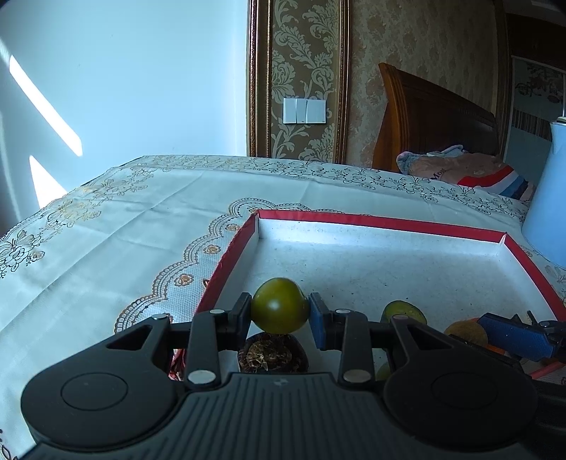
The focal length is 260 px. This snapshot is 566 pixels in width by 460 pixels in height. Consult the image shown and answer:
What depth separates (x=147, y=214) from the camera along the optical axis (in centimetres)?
33.7

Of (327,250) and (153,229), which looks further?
(153,229)

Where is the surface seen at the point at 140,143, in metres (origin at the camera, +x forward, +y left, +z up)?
(0.714, 0.439, 0.288)

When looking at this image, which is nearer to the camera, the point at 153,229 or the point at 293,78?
the point at 153,229

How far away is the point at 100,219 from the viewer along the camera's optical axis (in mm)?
325

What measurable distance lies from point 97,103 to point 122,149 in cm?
18.0

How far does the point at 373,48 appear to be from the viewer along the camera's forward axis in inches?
35.80

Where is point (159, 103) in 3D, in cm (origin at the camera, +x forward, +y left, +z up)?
(67.9, 37.0, 40.5)

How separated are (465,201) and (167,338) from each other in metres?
0.54

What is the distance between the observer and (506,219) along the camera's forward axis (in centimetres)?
36.6

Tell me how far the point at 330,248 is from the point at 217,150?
0.67 m

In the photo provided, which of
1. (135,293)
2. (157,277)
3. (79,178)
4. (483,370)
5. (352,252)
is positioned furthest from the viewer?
(79,178)

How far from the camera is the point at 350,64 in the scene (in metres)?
0.87

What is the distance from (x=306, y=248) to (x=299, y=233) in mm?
18

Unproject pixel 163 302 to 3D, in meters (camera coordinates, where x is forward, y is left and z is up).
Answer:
(0.202, 0.097, -0.056)

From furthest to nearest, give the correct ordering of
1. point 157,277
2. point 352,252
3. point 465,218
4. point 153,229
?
point 465,218
point 153,229
point 352,252
point 157,277

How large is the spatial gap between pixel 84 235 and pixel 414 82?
1.42 metres

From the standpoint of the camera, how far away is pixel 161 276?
231 millimetres

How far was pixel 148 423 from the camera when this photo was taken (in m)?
0.04

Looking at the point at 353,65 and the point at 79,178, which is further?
the point at 353,65

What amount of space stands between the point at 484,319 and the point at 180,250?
0.916 ft

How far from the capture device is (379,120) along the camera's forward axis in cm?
110.4

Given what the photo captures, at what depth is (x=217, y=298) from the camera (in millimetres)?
182
